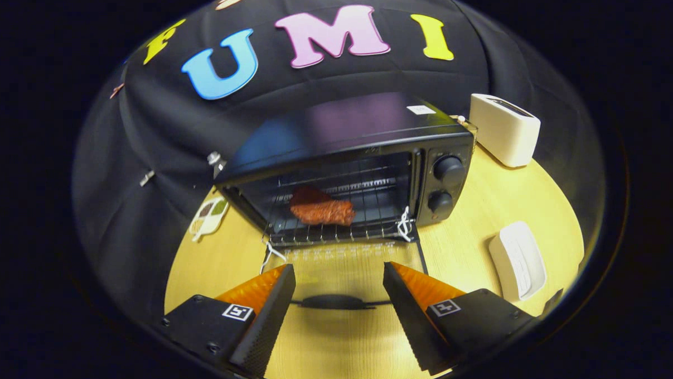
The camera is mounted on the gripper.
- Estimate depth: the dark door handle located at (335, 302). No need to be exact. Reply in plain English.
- It's about 9 inches away.
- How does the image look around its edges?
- Dark, with fisheye distortion
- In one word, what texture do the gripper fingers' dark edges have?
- Ridged
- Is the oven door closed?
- No, the oven door is open.
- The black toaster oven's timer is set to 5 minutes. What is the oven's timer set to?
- The oven's timer is set to 5 minutes.
